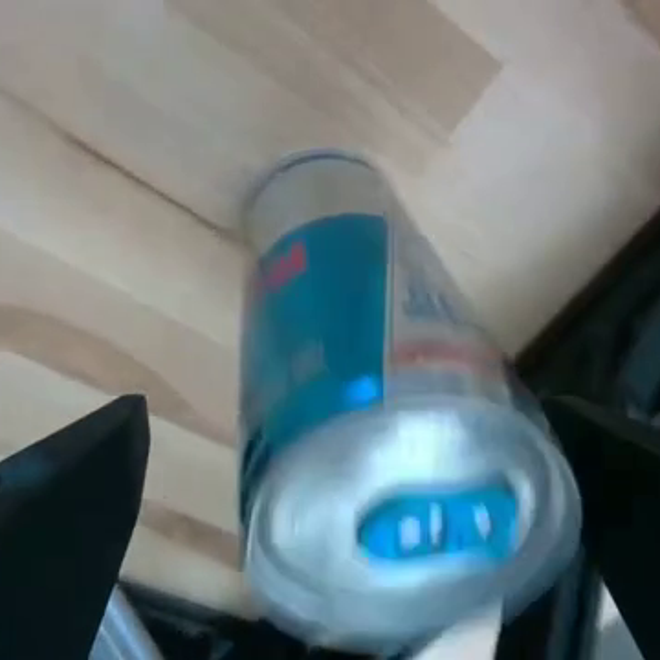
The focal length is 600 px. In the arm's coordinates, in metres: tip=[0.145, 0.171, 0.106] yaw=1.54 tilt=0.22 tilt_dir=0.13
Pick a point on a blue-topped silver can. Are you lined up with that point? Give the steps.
Blue-topped silver can: pixel (409, 495)
Going straight down, the gripper lands at: (363, 426)
Offset right in the image: about 0.004 m
Offset up in the image: about 0.005 m (measured in the arm's xy plane; from this camera angle, the point appears below the landing spot)
Image right, in the arm's axes = (cos(yaw), sin(yaw)) = (cos(1.54), sin(1.54)) = (0.031, 1.000)
Image up, in the arm's axes = (-sin(yaw), cos(yaw)) = (-1.000, 0.031)
Move = offset right * image right + offset up * image up = 0.004 * (0.031, 1.000) + 0.005 * (-1.000, 0.031) = (-0.005, 0.004) m
New position = tip + move = (0.145, 0.171) + (-0.005, 0.004) = (0.140, 0.175) m
Length of the move = sqrt((-0.005)^2 + 0.004^2) = 0.006 m
Lined up (within 0.02 m)? 0.006 < 0.02, so yes
